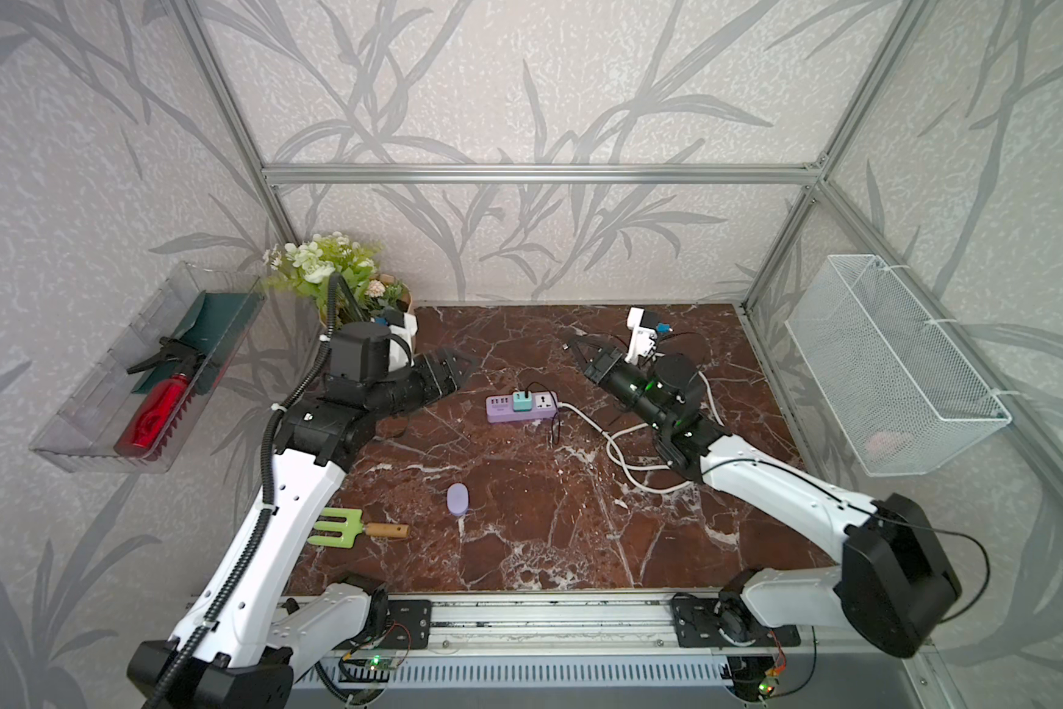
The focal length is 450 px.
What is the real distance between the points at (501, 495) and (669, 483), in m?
0.340
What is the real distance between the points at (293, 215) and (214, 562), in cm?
73.8
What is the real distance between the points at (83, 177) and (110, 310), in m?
0.177
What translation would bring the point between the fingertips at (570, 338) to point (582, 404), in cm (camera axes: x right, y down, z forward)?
6.0, 14.7, 27.8
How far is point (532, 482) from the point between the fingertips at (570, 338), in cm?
33.7
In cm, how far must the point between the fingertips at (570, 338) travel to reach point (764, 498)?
35.9
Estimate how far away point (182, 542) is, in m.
0.762
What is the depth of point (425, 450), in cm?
96.1
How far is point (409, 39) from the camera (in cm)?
78.9
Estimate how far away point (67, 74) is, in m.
0.567
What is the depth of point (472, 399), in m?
1.037
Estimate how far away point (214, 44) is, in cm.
78.4
